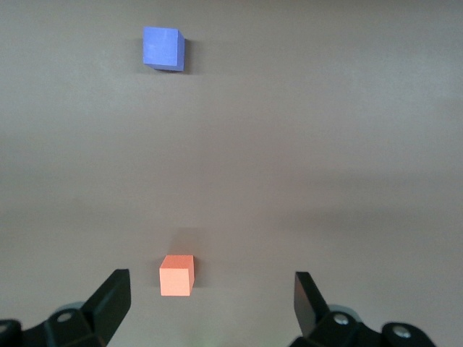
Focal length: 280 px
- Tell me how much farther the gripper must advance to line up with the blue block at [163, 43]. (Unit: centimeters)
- about 34.8 cm
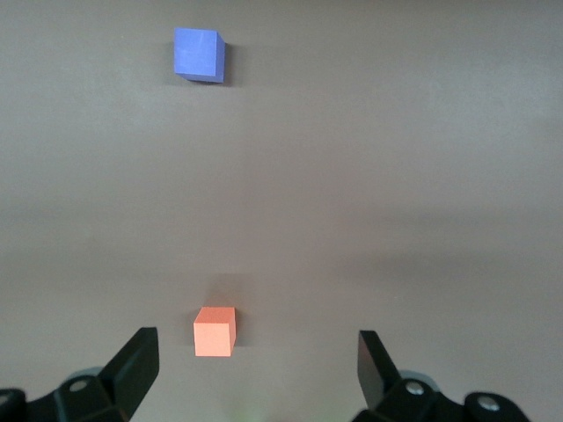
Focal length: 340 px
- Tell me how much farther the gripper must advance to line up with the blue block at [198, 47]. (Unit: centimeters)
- about 34.5 cm
